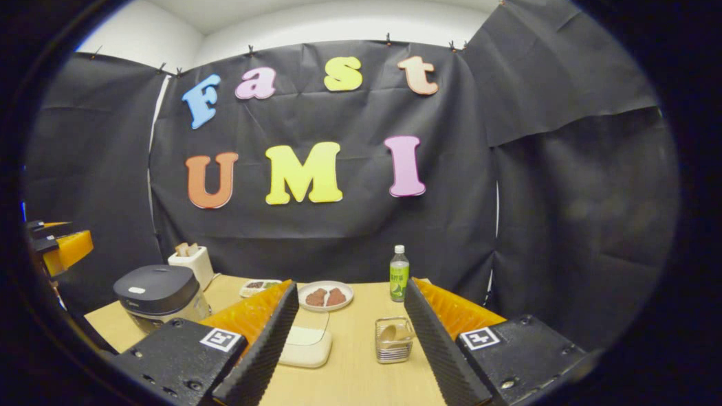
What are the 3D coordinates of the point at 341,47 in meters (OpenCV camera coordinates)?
(-0.092, -0.977, 0.938)

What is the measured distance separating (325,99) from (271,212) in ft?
2.192

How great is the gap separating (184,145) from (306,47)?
0.913m

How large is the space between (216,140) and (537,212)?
4.939 feet

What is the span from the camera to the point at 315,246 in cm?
97.4

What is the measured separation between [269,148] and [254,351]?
103.5cm

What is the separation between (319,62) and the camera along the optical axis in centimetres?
94.1

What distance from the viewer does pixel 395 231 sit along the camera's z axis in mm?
987

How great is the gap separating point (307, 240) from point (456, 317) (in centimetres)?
93.2

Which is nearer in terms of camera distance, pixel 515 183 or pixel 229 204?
pixel 515 183

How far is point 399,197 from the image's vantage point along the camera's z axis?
97.9 centimetres

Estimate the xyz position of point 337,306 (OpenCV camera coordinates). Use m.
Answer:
(-0.070, 0.374, 0.630)

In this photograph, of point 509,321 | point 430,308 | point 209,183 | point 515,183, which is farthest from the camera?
point 209,183

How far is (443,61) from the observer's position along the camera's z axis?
93.6 cm

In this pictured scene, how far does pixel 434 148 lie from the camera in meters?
0.958

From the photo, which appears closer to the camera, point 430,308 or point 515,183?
point 430,308

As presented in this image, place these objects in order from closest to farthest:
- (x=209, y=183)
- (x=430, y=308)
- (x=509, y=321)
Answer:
(x=509, y=321), (x=430, y=308), (x=209, y=183)

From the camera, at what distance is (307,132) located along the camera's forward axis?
0.967 meters

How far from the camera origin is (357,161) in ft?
3.262

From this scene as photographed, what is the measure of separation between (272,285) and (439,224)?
0.784 meters

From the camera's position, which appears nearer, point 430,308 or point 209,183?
point 430,308

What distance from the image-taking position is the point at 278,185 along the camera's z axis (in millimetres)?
965

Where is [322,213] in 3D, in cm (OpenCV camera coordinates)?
(-17.0, 5.3, 98.4)
